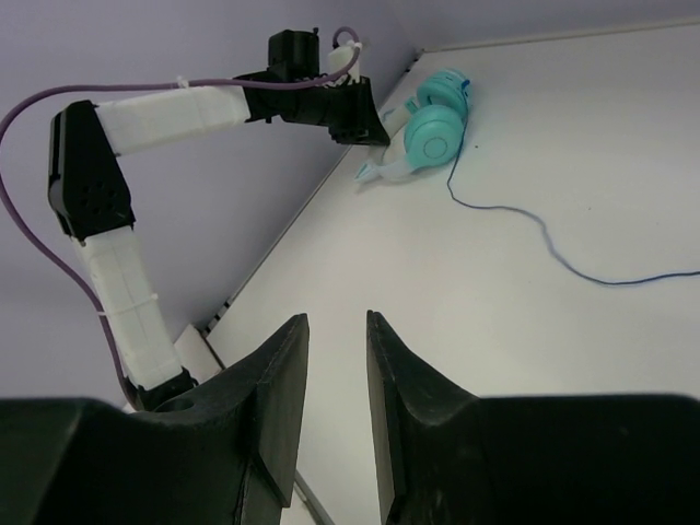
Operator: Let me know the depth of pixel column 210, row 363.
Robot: 71.3 cm
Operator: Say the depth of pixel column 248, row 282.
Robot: 78.8 cm
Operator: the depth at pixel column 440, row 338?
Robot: 47.8 cm
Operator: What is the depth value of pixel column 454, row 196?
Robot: 58.4 cm
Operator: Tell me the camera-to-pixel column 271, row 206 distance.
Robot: 84.4 cm
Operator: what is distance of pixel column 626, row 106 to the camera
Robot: 49.2 cm
